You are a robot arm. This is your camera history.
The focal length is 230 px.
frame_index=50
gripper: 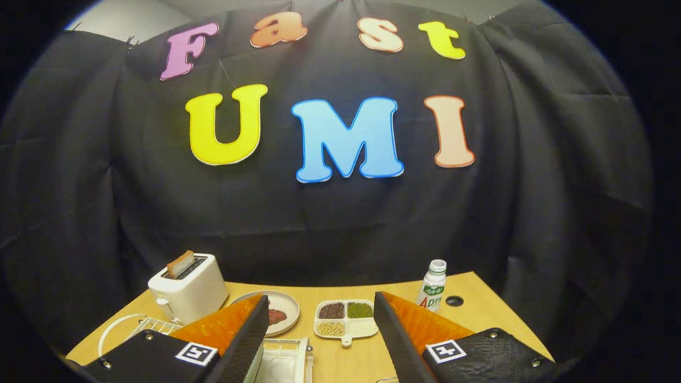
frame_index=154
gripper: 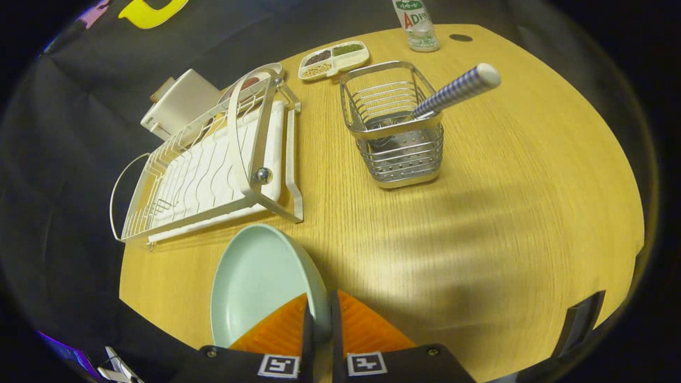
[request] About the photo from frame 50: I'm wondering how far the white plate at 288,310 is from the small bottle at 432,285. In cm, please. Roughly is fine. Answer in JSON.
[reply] {"value_cm": 37}
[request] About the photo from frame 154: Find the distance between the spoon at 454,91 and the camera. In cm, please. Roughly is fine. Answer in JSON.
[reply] {"value_cm": 9}
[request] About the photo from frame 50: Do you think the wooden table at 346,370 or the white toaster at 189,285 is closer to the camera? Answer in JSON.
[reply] {"value": "wooden table"}
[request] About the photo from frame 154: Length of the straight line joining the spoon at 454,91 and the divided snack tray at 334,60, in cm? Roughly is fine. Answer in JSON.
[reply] {"value_cm": 41}
